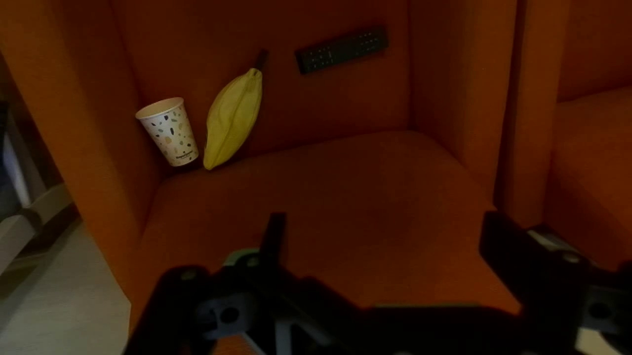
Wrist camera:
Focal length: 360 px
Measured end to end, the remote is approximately 182 mm.
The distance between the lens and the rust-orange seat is 765 mm.
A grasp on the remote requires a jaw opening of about 46 mm.
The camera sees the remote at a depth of 711 mm.
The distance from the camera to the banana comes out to 691 mm.
